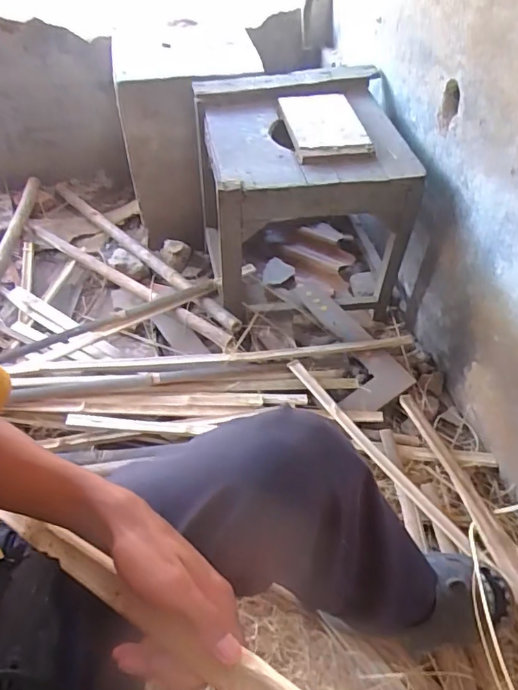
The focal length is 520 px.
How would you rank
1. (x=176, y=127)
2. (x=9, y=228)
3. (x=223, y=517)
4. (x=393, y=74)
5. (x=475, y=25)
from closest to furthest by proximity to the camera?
(x=223, y=517) → (x=475, y=25) → (x=393, y=74) → (x=176, y=127) → (x=9, y=228)

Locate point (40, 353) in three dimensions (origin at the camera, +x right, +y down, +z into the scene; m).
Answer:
(-0.510, 0.020, 1.219)

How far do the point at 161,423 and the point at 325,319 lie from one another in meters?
0.48

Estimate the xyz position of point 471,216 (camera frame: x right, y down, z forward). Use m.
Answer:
(0.410, -0.248, 1.005)

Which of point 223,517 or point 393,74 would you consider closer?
point 223,517

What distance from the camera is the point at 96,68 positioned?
1317 mm

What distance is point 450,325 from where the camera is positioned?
1.17 meters

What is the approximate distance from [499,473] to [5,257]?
133.4cm

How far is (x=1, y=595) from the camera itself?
13.87 inches

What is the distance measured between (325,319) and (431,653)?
741 mm

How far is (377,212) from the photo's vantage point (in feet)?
3.47

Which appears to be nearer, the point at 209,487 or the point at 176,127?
the point at 209,487

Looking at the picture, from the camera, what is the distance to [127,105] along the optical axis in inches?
52.93

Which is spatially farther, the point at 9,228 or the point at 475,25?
the point at 9,228

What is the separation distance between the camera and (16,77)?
145.9cm

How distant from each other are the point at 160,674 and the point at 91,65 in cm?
138.2

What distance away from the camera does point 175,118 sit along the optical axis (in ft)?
4.20

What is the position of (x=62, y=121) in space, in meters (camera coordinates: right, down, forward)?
(-0.565, -0.642, 1.496)

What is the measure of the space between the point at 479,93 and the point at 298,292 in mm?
590

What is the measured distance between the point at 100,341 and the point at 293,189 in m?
0.56

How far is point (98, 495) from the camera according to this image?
414 mm

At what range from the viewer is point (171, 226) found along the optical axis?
60.86 inches

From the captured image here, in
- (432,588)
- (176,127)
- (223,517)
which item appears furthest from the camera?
(176,127)
